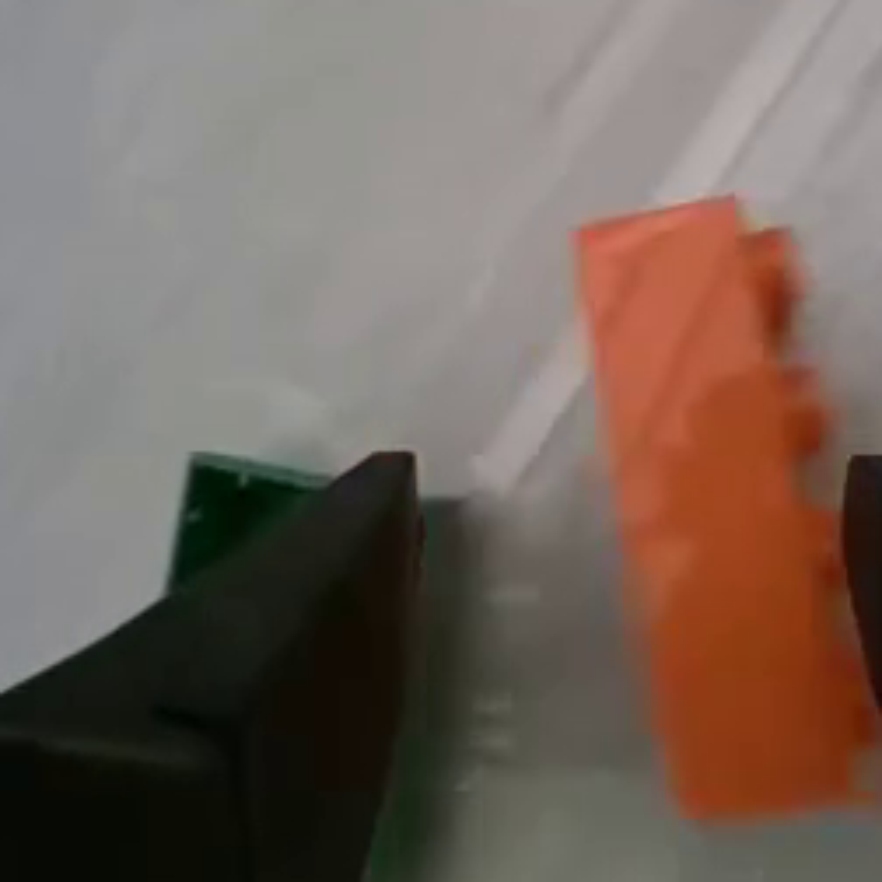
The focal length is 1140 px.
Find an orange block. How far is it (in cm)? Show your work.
Position in the image: (768, 722)
Endpoints: (674, 206), (778, 810)
Size in pixels = √((778 − 674)² + (810 − 206)²) = 613 px
Physical size ≈ 6.3 cm
Depth = focal length × physical size / size in pixels = 1140 × 6.3 / 613 = 11.7 cm
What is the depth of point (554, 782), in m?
0.147
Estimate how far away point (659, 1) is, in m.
0.159
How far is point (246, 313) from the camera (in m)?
0.167
